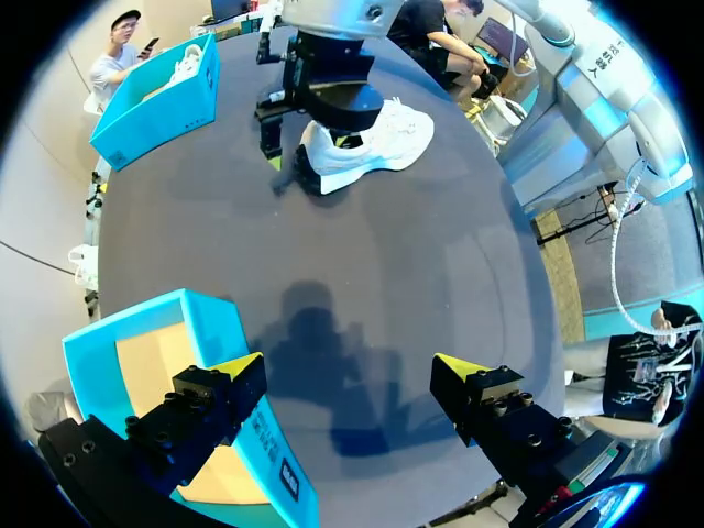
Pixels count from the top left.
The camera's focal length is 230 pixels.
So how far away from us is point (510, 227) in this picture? Point (510, 227) sits about 42.2 centimetres away.
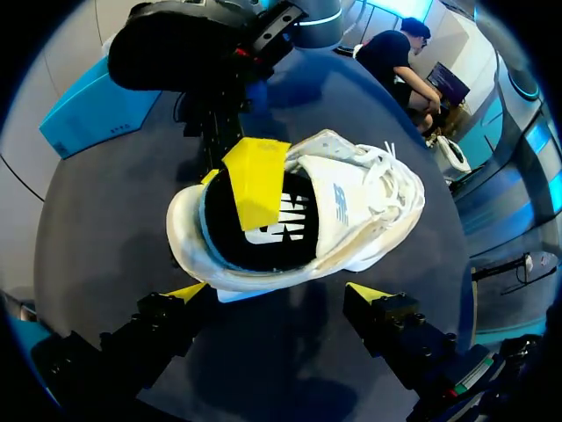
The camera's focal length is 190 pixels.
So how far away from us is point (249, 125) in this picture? Point (249, 125) sits about 26.7 centimetres away.
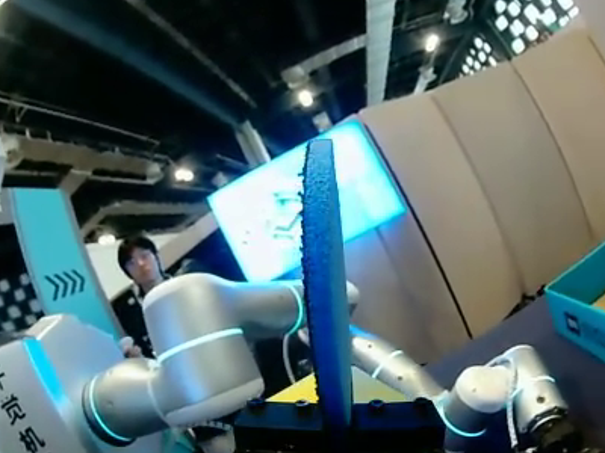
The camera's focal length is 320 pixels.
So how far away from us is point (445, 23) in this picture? Point (445, 23) sits about 477.8 centimetres away.
